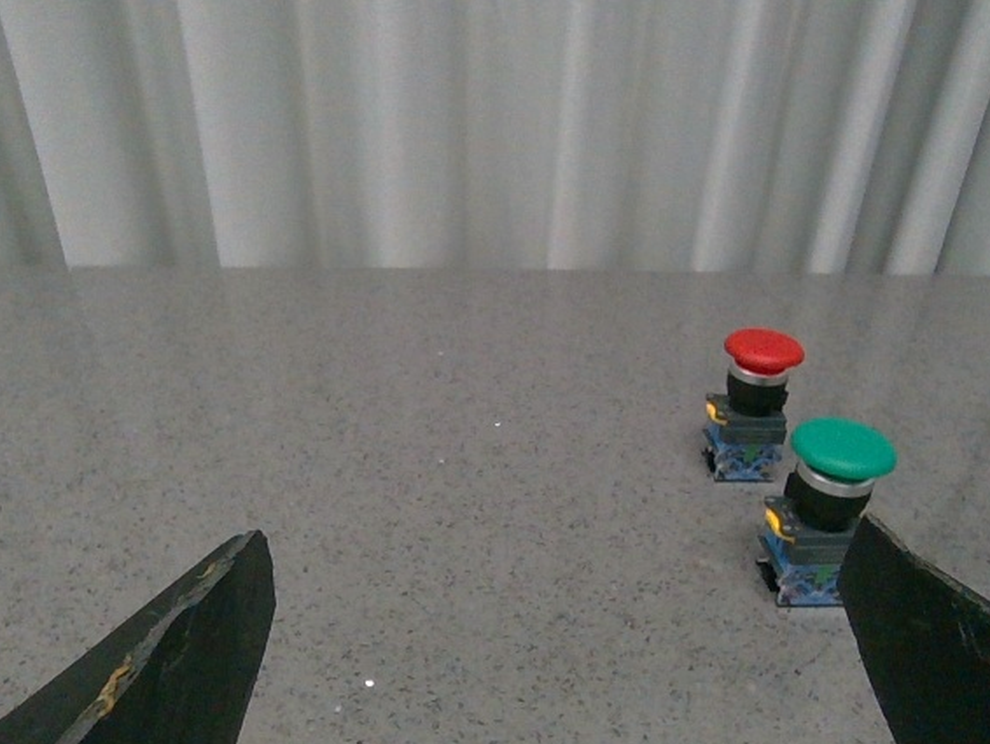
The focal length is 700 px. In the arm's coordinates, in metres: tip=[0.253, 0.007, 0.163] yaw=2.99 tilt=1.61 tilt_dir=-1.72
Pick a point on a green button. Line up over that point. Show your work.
Green button: at (831, 505)
Where the gripper would land: below the picture
Gap right in the picture ≈ 0.129 m
Gap up in the picture ≈ 0.141 m
Picture right, in the arm's axes = (cos(yaw), sin(yaw)) = (cos(2.99), sin(2.99)) = (-0.989, 0.151)
Picture up, in the arm's axes = (-sin(yaw), cos(yaw)) = (-0.151, -0.989)
Move = gap right · picture right + gap up · picture up = 0.129 · (-0.989, 0.151) + 0.141 · (-0.151, -0.989) = (-0.149, -0.120) m
New position = tip + move = (0.253, 0.007) + (-0.149, -0.120) = (0.104, -0.113) m
Distance to move = √((-0.149)² + (-0.120)²) = 0.191 m
Lined up already (within 0.02 m)? 0.191 ≥ 0.02, so no
